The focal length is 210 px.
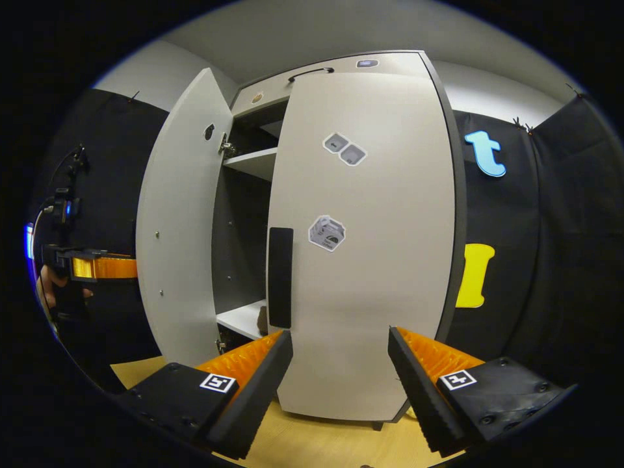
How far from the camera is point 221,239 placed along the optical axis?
509 mm

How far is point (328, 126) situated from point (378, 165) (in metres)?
0.101

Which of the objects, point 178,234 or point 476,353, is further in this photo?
point 476,353

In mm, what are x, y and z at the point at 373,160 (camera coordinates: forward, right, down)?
(245, 77, -108)

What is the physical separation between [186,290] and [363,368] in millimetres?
405

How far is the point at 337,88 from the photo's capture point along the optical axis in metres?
0.261

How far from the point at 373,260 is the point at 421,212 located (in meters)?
0.091

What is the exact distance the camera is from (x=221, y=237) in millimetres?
509

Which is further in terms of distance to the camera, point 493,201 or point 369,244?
point 493,201

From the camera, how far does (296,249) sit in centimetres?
27.0

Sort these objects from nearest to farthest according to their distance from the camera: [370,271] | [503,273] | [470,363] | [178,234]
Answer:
[470,363] < [370,271] < [178,234] < [503,273]

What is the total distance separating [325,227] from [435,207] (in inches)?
5.60

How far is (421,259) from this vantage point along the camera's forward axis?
0.745ft

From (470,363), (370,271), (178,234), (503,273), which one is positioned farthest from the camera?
(503,273)

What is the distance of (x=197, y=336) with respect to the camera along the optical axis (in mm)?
397

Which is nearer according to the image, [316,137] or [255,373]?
[255,373]

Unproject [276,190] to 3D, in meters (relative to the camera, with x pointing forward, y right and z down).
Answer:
(0.279, -0.050, -0.068)

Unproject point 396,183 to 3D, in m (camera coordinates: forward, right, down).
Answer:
(0.237, 0.104, -0.072)

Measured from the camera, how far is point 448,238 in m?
0.218

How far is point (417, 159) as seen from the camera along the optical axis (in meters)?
0.229

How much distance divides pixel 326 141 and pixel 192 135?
359mm

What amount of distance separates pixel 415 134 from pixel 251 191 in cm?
50.4

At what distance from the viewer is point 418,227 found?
0.750ft
